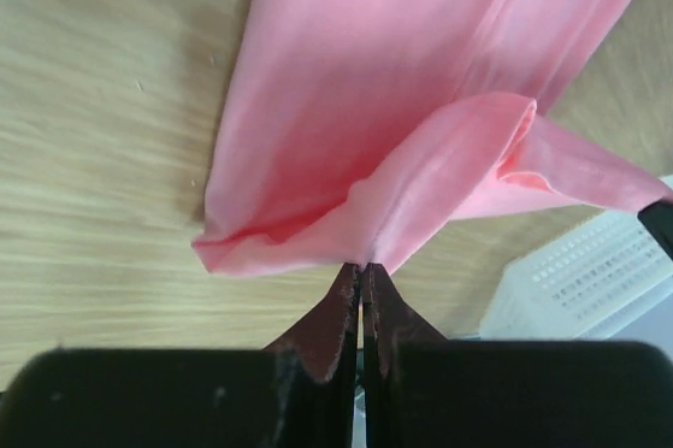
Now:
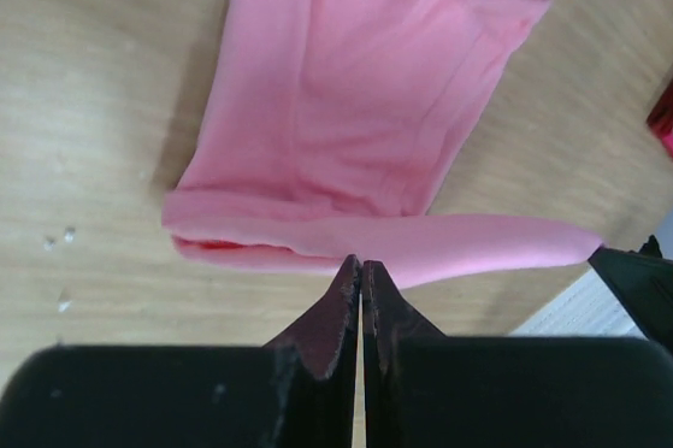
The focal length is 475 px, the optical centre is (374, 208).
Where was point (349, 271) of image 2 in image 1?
on the gripper
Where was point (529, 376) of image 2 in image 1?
on the gripper
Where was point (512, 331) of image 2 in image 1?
[556, 237]
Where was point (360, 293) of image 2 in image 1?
on the gripper
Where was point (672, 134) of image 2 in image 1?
out of view
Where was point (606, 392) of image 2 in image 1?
on the gripper
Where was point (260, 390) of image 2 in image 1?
on the gripper
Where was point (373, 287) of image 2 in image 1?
on the gripper
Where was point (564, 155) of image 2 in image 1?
out of view
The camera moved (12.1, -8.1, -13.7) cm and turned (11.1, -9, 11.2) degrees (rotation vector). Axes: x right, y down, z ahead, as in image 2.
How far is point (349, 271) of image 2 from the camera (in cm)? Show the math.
Match in image 1: it moves with the camera, so can't triangulate
Estimated depth ~ 12.8 cm
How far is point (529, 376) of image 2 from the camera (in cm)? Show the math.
Match in image 1: it moves with the camera, so can't triangulate
Estimated depth ~ 3.3 cm
